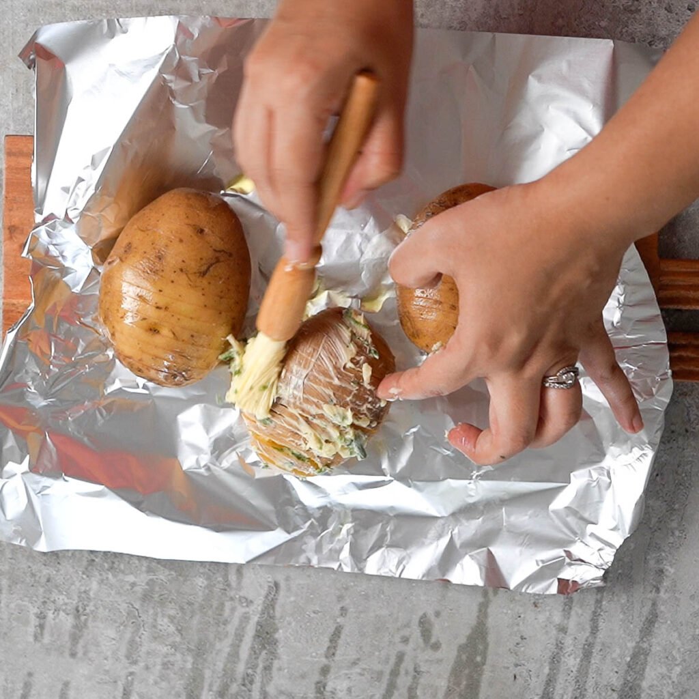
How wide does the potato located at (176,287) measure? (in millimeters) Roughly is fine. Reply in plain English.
Just about 75 mm.

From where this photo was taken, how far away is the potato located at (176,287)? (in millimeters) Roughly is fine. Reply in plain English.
Looks like 581 mm.

